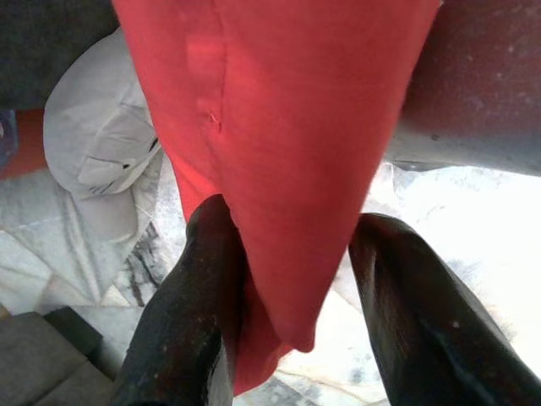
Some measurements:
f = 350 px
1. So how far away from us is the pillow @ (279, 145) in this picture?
2.2 in
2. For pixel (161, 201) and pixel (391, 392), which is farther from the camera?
pixel (161, 201)
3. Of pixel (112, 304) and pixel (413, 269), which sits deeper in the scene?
pixel (112, 304)
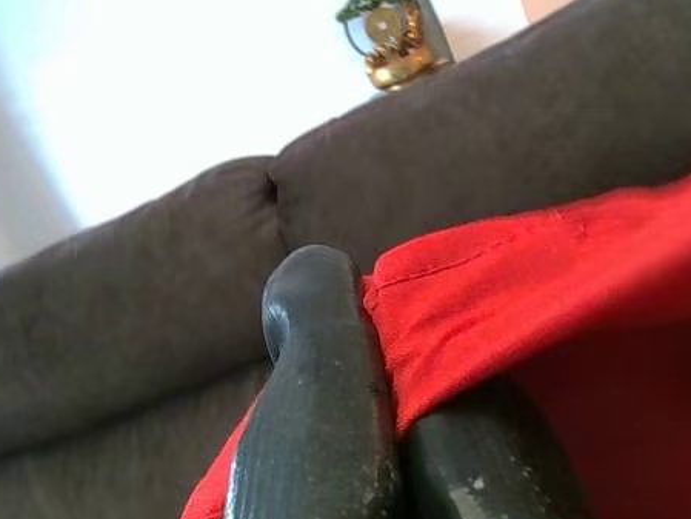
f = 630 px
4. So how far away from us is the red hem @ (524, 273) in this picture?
3.0 in
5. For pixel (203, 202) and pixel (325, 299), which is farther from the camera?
pixel (203, 202)
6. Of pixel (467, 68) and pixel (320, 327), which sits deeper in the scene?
pixel (467, 68)
